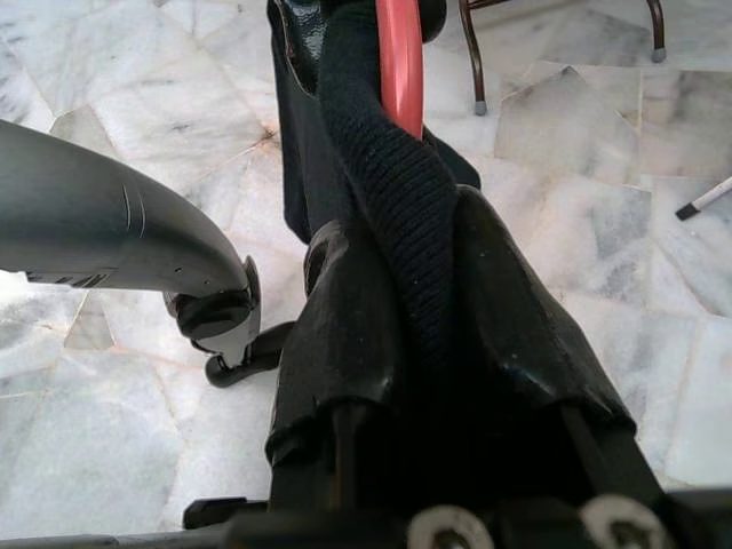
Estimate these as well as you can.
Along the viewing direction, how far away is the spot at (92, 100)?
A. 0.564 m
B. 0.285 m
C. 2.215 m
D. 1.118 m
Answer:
D
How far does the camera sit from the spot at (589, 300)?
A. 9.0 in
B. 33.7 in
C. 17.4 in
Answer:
B
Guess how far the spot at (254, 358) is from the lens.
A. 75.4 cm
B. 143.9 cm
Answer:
A
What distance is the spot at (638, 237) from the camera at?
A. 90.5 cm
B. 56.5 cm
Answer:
A
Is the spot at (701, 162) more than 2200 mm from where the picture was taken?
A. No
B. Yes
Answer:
A
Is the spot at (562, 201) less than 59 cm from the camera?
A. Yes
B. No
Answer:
B
